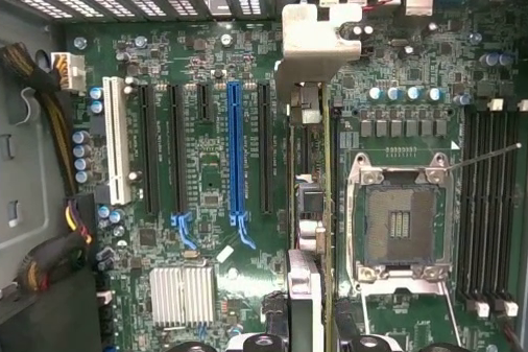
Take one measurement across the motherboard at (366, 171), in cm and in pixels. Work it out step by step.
Physical size: about 31.7 cm
Edge pixels: (80, 170), (525, 173)
Size in pixels = sqrt((525 - 80)^2 + (173 - 170)^2) = 445 px
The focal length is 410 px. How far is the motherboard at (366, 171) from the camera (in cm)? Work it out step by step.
Depth = focal length * physical size / size in pixels = 410 * 31.7 / 445 = 29.2 cm
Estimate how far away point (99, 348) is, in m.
0.285
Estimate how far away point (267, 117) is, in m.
0.284
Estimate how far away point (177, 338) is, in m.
0.307
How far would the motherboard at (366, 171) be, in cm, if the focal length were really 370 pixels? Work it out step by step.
Depth = focal length * physical size / size in pixels = 370 * 31.7 / 445 = 26.4 cm
